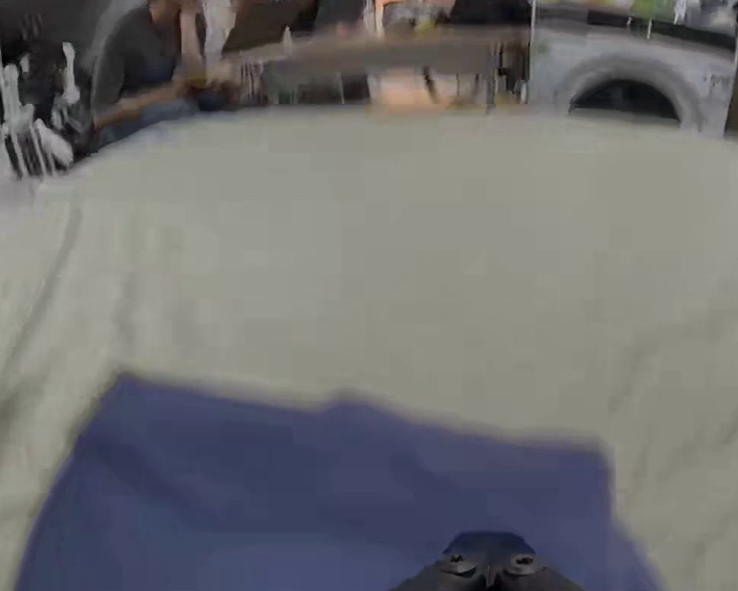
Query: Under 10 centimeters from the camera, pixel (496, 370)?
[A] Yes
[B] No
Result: B
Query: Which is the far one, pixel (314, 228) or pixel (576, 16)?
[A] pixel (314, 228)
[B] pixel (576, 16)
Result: B
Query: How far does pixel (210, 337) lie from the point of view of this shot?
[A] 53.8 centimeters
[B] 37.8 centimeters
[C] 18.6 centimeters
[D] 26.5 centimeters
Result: D
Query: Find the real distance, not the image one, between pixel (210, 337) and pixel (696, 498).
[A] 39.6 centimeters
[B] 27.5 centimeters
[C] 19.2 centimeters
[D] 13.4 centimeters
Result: B
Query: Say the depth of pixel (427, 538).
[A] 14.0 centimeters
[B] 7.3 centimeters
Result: A
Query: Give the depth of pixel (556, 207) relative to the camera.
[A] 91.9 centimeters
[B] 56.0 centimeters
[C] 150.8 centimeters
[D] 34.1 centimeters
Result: D
